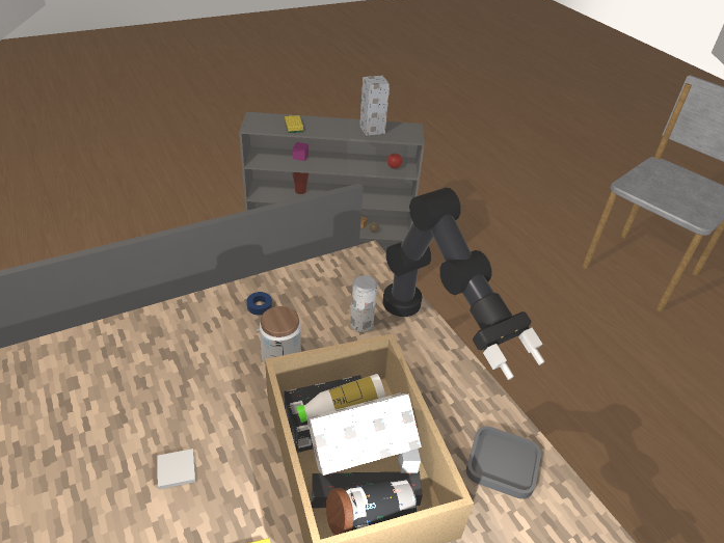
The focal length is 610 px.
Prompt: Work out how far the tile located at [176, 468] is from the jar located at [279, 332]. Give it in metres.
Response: approx. 0.31 meters

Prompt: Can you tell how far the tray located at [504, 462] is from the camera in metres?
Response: approx. 1.16 meters

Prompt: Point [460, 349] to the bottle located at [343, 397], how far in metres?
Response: approx. 0.38 meters

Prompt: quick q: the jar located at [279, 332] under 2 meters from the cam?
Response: yep

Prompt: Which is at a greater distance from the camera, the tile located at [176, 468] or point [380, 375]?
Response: point [380, 375]

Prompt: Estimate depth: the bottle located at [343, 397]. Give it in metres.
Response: approx. 1.11 meters

